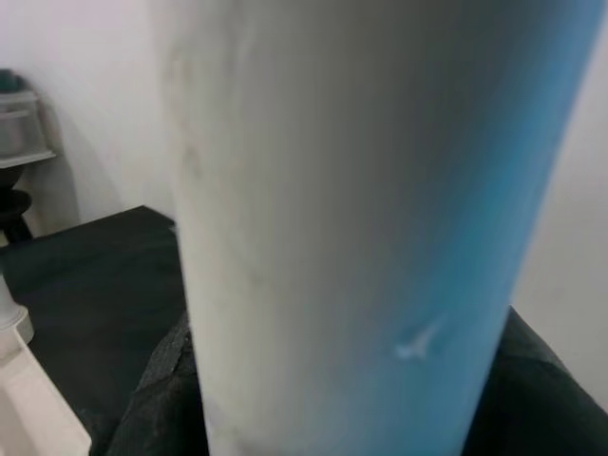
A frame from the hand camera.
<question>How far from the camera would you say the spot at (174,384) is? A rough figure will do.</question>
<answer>6 cm</answer>
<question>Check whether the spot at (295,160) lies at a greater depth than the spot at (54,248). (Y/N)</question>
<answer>N</answer>
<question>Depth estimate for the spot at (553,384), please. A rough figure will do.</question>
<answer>6 cm</answer>
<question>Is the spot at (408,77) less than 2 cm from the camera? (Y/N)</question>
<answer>N</answer>
